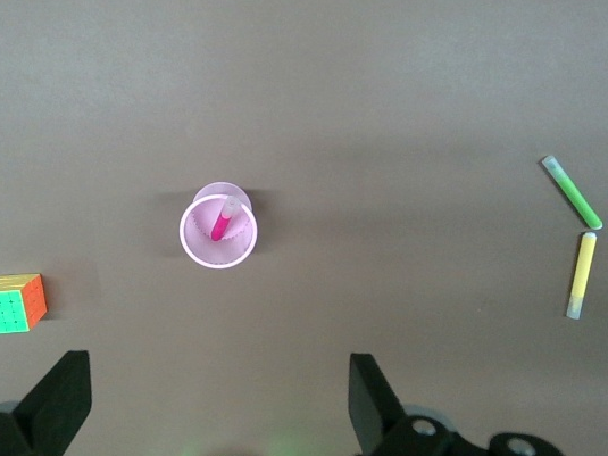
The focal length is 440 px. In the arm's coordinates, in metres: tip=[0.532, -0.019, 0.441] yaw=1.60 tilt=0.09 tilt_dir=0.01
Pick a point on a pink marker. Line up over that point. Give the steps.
Pink marker: pixel (230, 208)
Going straight down, the gripper lands at: (240, 201)
Gap right in the image ≈ -0.011 m
Gap up in the image ≈ 0.007 m
Image right, in the arm's axes = (cos(yaw), sin(yaw)) = (cos(1.60), sin(1.60)) = (-0.029, 1.000)
Image up, in the arm's axes = (-sin(yaw), cos(yaw)) = (-1.000, -0.029)
Move = gap right × image right + gap up × image up = -0.011 × (-0.029, 1.000) + 0.007 × (-1.000, -0.029) = (-0.007, -0.011) m
New position = tip + move = (0.532, -0.019) + (-0.007, -0.011) = (0.525, -0.030) m
Distance to move = √((-0.007)² + (-0.011)²) = 0.013 m
Already lined up (within 0.02 m)? 0.013 < 0.02, so yes
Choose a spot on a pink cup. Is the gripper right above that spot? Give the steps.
Pink cup: pixel (227, 253)
Going straight down, the gripper lands at: (240, 201)
Gap right in the image ≈ -0.017 m
Gap up in the image ≈ -0.058 m
Image right, in the arm's axes = (cos(yaw), sin(yaw)) = (cos(1.60), sin(1.60)) = (-0.029, 1.000)
Image up, in the arm's axes = (-sin(yaw), cos(yaw)) = (-1.000, -0.029)
Move = gap right × image right + gap up × image up = -0.017 × (-0.029, 1.000) + (-0.058) × (-1.000, -0.029) = (0.058, -0.015) m
New position = tip + move = (0.532, -0.019) + (0.058, -0.015) = (0.590, -0.034) m
Distance to move = √(0.058² + (-0.015)²) = 0.060 m
Lined up (within 0.02 m)? 0.060 ≥ 0.02, so no
